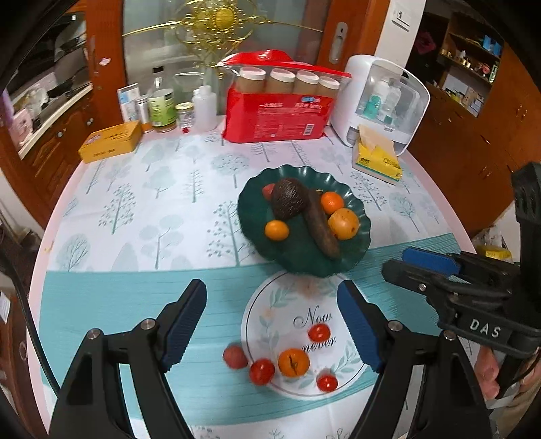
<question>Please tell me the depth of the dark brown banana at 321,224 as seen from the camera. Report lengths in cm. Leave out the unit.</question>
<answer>31.9</answer>
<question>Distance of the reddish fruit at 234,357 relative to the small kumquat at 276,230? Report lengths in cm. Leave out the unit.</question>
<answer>18.7</answer>
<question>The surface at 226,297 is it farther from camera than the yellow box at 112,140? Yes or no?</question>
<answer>No.</answer>
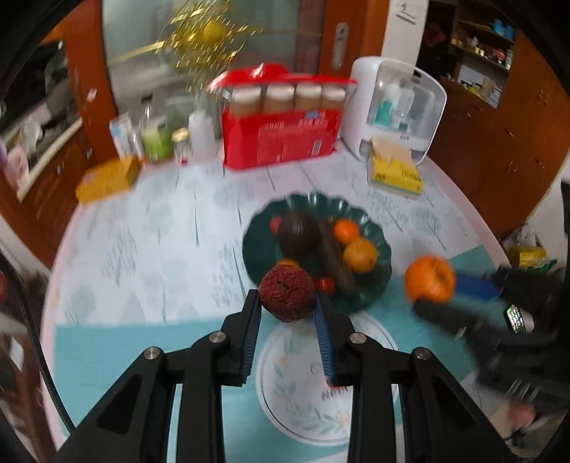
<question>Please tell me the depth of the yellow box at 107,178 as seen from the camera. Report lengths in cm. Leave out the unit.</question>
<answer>38.9</answer>
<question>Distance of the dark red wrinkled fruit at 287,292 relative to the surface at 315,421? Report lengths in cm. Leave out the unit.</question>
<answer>22.2</answer>
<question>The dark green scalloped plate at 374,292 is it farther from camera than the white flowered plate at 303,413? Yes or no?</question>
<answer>Yes.</answer>
